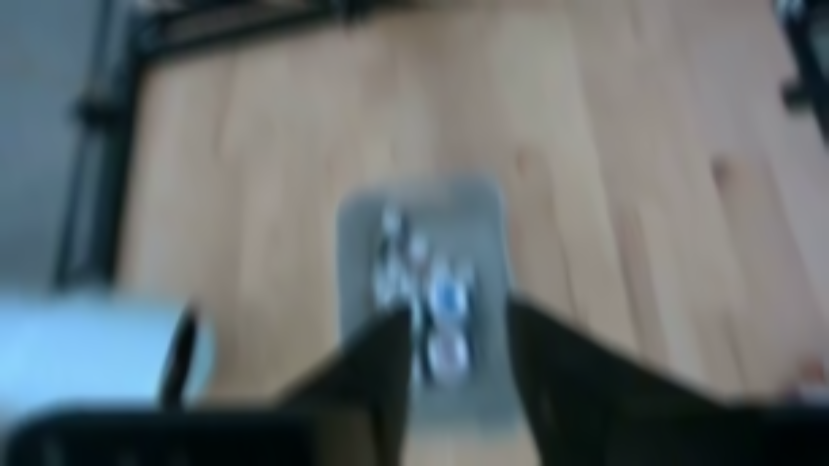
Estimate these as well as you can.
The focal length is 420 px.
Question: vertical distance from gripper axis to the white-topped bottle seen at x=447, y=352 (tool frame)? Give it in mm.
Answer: 160 millimeters down

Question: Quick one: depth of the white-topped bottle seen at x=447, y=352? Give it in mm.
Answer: 360 millimeters

